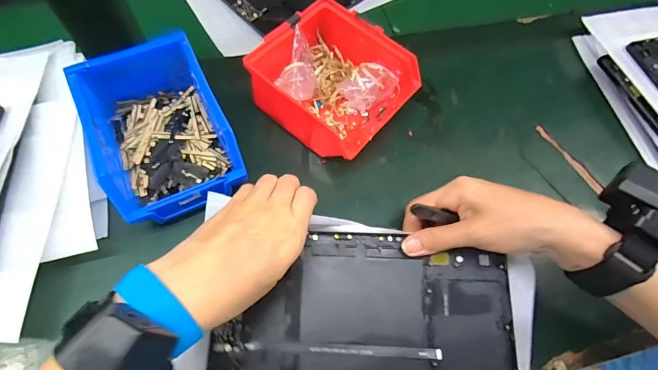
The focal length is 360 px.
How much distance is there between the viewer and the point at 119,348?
137 millimetres

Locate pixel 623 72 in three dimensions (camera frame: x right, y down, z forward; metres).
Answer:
(0.333, -0.127, 0.422)

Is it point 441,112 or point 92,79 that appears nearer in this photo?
point 92,79

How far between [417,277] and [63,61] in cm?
37.2

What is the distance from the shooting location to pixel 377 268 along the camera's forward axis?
0.977 ft

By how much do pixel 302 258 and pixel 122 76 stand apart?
0.24 metres

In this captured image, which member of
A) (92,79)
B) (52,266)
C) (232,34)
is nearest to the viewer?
(52,266)

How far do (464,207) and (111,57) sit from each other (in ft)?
1.07

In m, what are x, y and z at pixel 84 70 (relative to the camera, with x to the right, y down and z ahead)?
(-0.210, -0.098, 0.301)

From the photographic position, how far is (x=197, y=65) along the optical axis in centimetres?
31.1

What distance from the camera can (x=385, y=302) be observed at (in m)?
0.29

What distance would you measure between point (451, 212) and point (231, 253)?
0.574ft

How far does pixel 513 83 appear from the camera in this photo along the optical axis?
1.411 ft

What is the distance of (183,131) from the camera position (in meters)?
0.33

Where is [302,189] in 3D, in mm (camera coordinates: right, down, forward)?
(-22, 4, 280)

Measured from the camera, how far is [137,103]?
348 millimetres

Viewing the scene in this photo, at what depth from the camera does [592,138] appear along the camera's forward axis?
413mm

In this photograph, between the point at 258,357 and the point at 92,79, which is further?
the point at 92,79

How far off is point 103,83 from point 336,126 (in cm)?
22.4

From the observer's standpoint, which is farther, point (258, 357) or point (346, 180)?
point (346, 180)

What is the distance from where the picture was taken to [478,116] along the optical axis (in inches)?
15.82

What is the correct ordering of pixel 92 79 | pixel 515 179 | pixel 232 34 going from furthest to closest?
pixel 232 34 > pixel 515 179 > pixel 92 79

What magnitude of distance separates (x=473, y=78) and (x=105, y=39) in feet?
1.26
